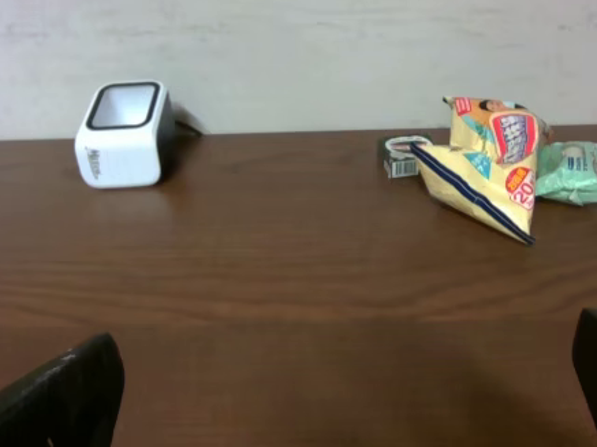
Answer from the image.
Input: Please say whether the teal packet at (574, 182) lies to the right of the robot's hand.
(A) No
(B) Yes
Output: (B)
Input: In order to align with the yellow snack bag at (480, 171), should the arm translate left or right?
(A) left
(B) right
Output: (B)
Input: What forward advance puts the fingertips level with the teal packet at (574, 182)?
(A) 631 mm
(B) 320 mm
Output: (B)
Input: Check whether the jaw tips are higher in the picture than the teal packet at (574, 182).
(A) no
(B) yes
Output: (A)
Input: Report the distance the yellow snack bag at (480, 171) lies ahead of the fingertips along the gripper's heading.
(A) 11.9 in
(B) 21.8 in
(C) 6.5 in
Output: (A)
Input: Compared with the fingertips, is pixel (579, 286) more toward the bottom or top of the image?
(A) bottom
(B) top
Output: (B)
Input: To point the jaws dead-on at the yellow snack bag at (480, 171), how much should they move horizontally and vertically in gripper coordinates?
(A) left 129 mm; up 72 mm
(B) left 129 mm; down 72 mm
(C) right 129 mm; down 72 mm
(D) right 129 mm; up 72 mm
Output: (C)
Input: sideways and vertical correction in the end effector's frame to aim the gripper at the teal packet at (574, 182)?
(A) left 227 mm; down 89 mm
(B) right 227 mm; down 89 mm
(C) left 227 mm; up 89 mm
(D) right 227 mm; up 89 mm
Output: (B)
